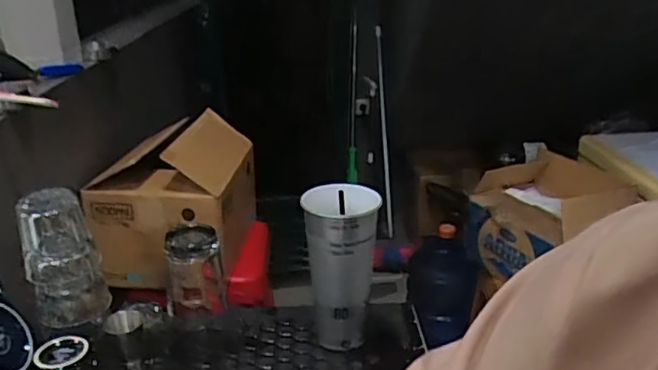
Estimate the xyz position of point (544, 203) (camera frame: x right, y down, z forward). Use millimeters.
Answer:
(678, 59, 1861)

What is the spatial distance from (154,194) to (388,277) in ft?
5.660

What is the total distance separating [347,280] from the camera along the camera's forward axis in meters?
0.654

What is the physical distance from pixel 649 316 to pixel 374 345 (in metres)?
0.492

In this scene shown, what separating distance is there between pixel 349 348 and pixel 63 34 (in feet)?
2.980

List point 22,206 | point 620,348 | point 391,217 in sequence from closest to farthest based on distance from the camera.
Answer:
point 620,348
point 22,206
point 391,217

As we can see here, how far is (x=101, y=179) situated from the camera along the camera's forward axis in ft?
3.851

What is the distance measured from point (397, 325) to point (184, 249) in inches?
11.00

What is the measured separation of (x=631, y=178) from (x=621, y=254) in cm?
190.9

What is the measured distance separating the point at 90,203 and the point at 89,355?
2.066 ft

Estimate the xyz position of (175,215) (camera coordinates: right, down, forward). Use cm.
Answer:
(-31.1, 6.3, 121.5)

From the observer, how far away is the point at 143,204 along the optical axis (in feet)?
3.911

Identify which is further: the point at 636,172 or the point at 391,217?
the point at 391,217

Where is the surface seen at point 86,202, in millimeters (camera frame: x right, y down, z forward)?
(-471, 34, 1174)

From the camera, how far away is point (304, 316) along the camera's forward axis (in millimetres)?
760

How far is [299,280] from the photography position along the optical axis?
257.3 cm

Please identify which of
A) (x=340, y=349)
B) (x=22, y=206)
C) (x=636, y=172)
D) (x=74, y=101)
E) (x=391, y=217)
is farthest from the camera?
(x=391, y=217)

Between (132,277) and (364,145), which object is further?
(364,145)

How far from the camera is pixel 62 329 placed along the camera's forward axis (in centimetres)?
64.1

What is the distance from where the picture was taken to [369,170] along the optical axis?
2923 millimetres

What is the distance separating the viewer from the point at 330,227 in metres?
0.630

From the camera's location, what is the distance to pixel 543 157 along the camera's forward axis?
6.683 feet

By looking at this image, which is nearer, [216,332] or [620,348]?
[620,348]
